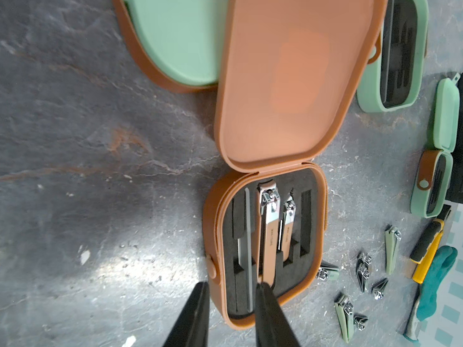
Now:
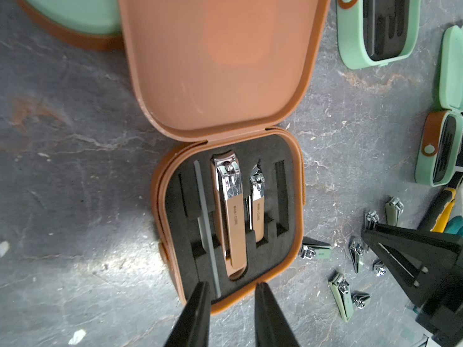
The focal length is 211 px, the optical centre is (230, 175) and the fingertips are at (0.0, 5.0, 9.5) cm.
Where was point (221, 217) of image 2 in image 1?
[259, 238]
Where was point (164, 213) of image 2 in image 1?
[220, 233]
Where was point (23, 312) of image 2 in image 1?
[90, 316]
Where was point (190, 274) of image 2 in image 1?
[230, 289]
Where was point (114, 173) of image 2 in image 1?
[177, 195]
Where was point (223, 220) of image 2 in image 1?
[261, 241]
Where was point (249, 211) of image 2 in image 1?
[280, 234]
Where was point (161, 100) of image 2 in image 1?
[232, 139]
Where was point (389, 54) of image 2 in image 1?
[396, 101]
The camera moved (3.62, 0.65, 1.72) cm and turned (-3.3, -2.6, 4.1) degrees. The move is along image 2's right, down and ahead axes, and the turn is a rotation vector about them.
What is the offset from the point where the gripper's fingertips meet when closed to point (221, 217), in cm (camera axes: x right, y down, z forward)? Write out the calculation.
Same point in image 1: (259, 238)
Lens distortion: small
With the camera's turn undone = (259, 238) rotated by (3.3, 2.6, -4.1) degrees = (272, 223)
Shift in x = 272 − 221 = 51 px
Pixels from centre = 272 − 230 = 42 px
Depth = (focal length × move right − pixels from centre × move ahead) / shift = (211 × 3.62 − 42 × 1.72) / 51 = (763.82 − 72.24) / 51 = 691.58 / 51 = 13.6 cm
Right of the camera ≈ -0.6 cm
Down from the camera ≈ 2.5 cm
Offset = (right, down, depth) − fingertips = (-0.6, 2.5, 13.6) − (0.0, 5.0, 9.5) = (-0.6, -2.5, 4.1) cm
Between the fingers? no
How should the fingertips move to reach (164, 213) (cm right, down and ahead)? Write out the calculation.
Same point in image 1: (220, 233)
Lens distortion: small
With the camera's turn undone = (220, 233) rotated by (3.3, 2.6, -4.1) degrees = (233, 220)
Shift in x = 233 − 164 = 69 px
Pixels from centre = 233 − 230 = 3 px
Depth = (focal length × move right − pixels from centre × move ahead) / shift = (211 × 3.62 − 3 × 1.72) / 69 = (763.82 − 5.16) / 69 = 758.66 / 69 = 11.0 cm
Right of the camera ≈ -3.4 cm
Down from the camera ≈ 1.8 cm
Offset = (right, down, depth) − fingertips = (-3.4, 1.8, 11.0) − (0.0, 5.0, 9.5) = (-3.4, -3.2, 1.5) cm
Between the fingers? no
